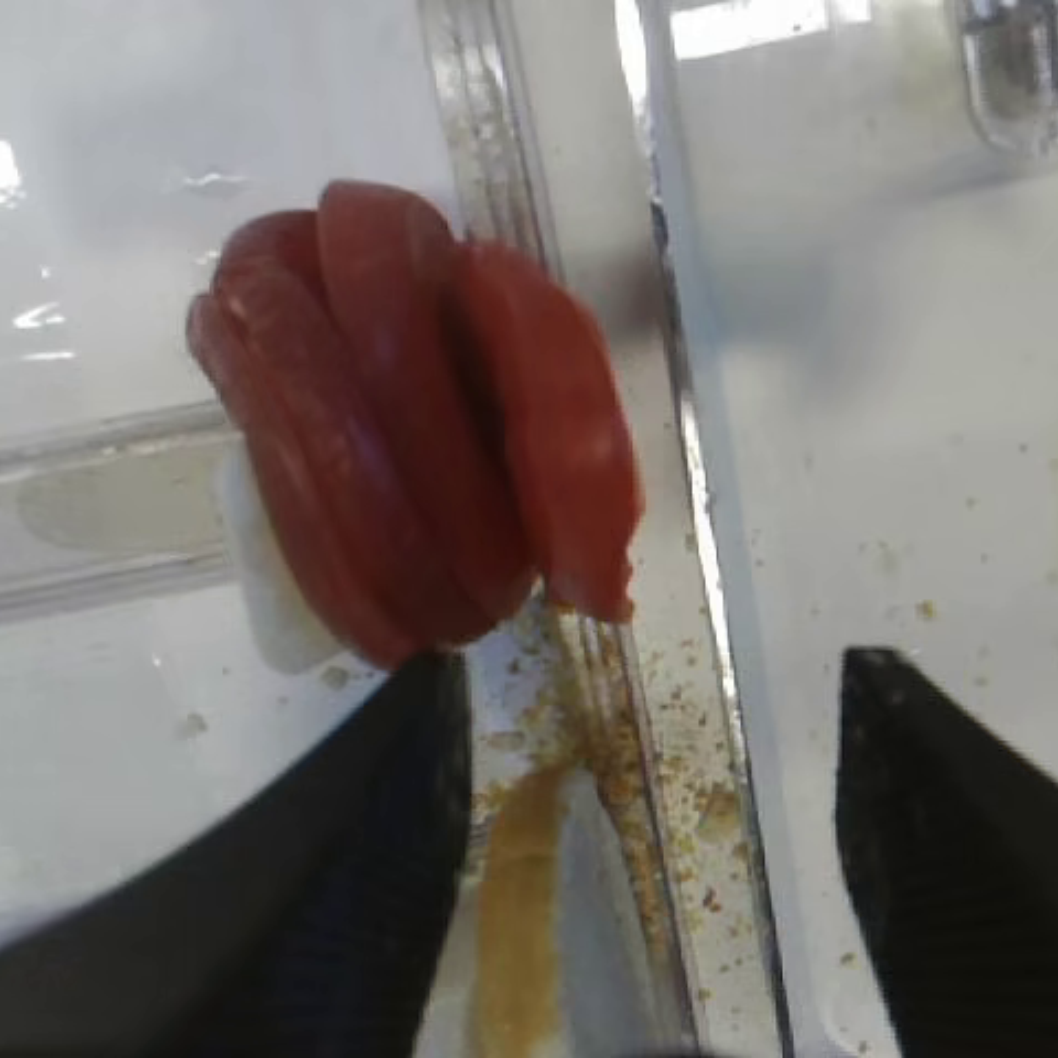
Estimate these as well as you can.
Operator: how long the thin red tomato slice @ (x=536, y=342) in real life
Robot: Probably 0.06 m.
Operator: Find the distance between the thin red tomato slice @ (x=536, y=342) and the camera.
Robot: Depth: 0.15 m.
